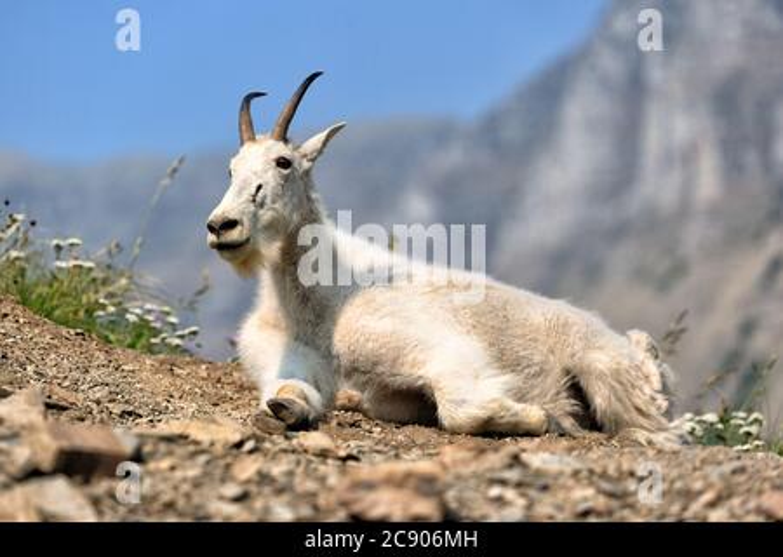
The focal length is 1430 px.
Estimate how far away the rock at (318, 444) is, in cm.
662.9
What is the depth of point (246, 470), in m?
5.801
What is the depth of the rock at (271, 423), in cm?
834.4
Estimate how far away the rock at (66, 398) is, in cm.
856.2
